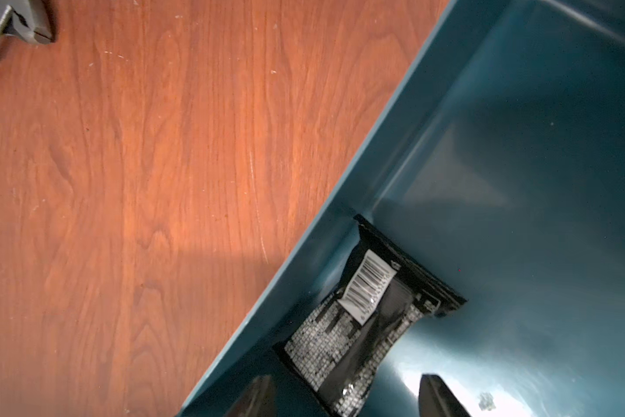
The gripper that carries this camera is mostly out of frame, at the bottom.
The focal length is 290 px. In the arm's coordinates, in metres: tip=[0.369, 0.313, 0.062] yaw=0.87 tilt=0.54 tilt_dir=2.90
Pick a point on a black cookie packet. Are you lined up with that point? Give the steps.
Black cookie packet: pixel (387, 291)
Spot straight below the gripper: (368, 366)
Offset right in the image: about 0.007 m
Offset up in the image: about 0.028 m
Image right, in the arm's axes = (cos(yaw), sin(yaw)) = (cos(0.87), sin(0.87)) = (0.645, 0.764)
Image up, in the arm's axes = (-sin(yaw), cos(yaw)) = (-0.764, 0.645)
Move = offset right * image right + offset up * image up = 0.007 * (0.645, 0.764) + 0.028 * (-0.764, 0.645) = (-0.017, 0.023) m
Target = tip + move = (0.369, 0.313) + (-0.017, 0.023) = (0.352, 0.336) m
Distance to move = sqrt((-0.017)^2 + 0.023^2) = 0.029 m
Lined up (within 0.02 m)? 0.029 >= 0.02, so no
